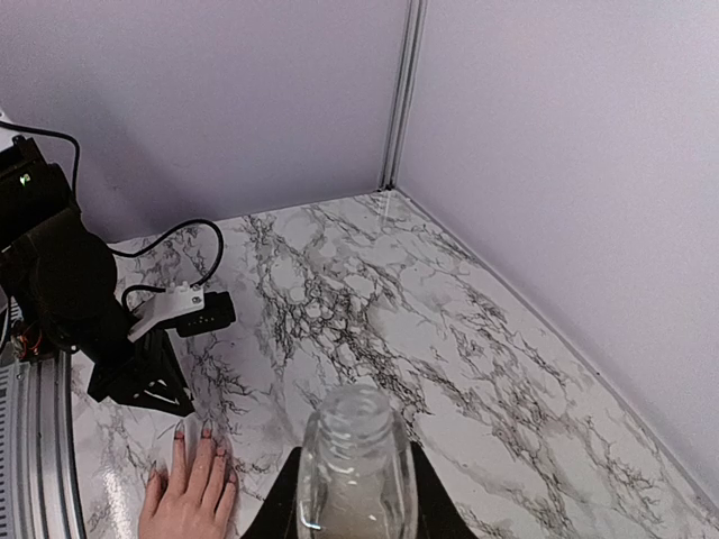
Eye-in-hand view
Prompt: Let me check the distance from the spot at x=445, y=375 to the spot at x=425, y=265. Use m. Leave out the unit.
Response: 0.239

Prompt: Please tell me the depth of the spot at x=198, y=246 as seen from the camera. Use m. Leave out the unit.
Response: 0.660

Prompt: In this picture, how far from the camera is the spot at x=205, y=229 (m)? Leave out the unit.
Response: 0.703

